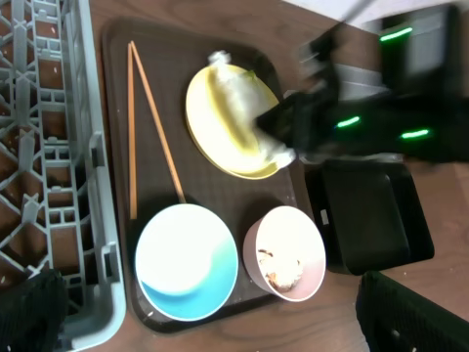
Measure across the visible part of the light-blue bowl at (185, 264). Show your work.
True span ≈ 12.1 cm
Opposite edges: (186, 203), (186, 321)
Span in the image = 321 - 203 = 118 px
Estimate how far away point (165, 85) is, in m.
0.441
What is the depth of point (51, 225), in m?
0.309
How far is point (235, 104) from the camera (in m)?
0.491
